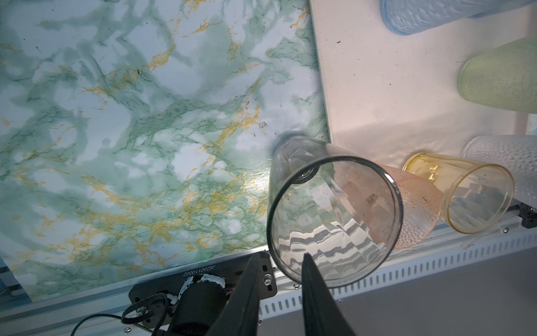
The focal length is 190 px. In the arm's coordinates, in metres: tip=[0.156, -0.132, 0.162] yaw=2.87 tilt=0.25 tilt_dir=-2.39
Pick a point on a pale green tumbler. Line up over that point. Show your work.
Pale green tumbler: at (496, 82)
Where the gripper would land: (273, 242)
Gap right in the image ≈ 0.243 m
Gap up in the image ≈ 0.093 m
Image right, in the arm's axes = (cos(yaw), sin(yaw)) = (cos(2.87), sin(2.87)) = (-0.963, 0.268)
Image up, in the arm's axes = (-sin(yaw), cos(yaw)) = (-0.268, -0.963)
Move = gap right * image right + gap up * image up = 0.243 * (-0.963, 0.268) + 0.093 * (-0.268, -0.963) = (-0.259, -0.024) m
Target = tip + move = (0.156, -0.132) + (-0.259, -0.024) = (-0.103, -0.156) m
Distance to move = sqrt((-0.259)^2 + (-0.024)^2) = 0.260 m
Lined up before the move (within 0.02 m)? 0.260 >= 0.02, so no
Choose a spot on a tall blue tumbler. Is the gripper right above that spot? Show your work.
Tall blue tumbler: at (409, 16)
Where the gripper would land: (273, 242)
Gap right in the image ≈ 0.147 m
Gap up in the image ≈ 0.151 m
Image right, in the arm's axes = (cos(yaw), sin(yaw)) = (cos(2.87), sin(2.87)) = (-0.963, 0.268)
Image up, in the arm's axes = (-sin(yaw), cos(yaw)) = (-0.268, -0.963)
Move = gap right * image right + gap up * image up = 0.147 * (-0.963, 0.268) + 0.151 * (-0.268, -0.963) = (-0.182, -0.106) m
Target = tip + move = (0.156, -0.132) + (-0.182, -0.106) = (-0.026, -0.238) m
Distance to move = sqrt((-0.182)^2 + (-0.106)^2) = 0.211 m
Lined up (within 0.02 m)? 0.211 >= 0.02, so no
